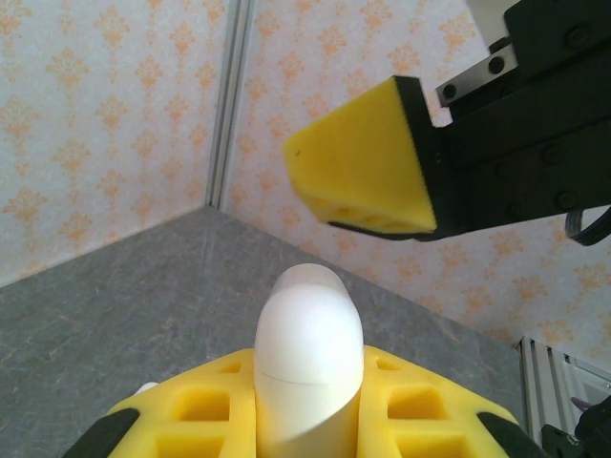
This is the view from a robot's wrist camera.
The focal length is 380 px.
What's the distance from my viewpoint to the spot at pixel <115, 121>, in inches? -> 24.1
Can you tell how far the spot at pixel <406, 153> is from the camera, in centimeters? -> 13.1
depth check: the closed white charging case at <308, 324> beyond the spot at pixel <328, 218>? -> no
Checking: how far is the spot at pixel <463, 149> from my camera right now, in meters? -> 0.143
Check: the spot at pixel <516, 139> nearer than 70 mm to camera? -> no
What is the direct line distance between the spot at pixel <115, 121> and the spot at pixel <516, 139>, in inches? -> 24.8
